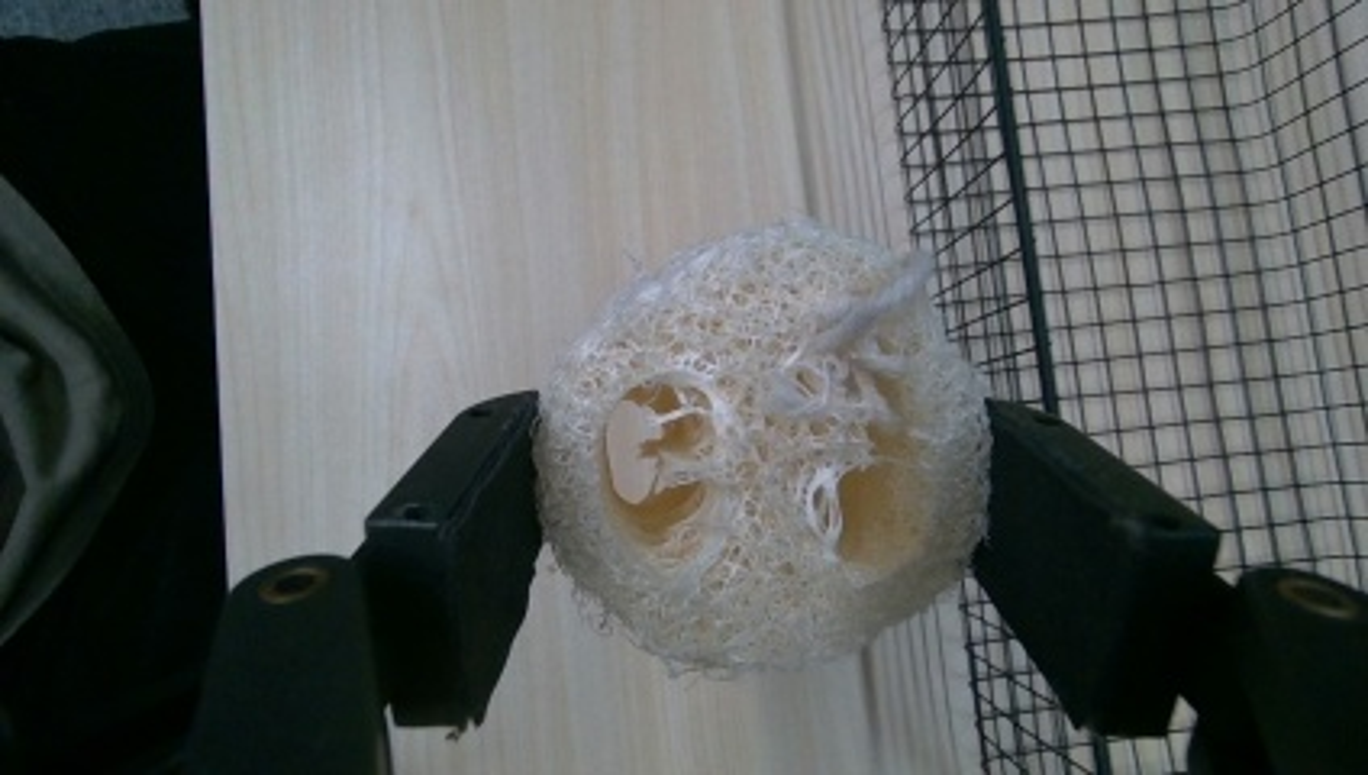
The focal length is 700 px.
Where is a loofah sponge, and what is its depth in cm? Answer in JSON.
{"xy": [763, 447], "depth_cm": 8.2}
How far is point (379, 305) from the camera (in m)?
0.242
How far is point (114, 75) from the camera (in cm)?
32.9
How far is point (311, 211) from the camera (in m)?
0.244
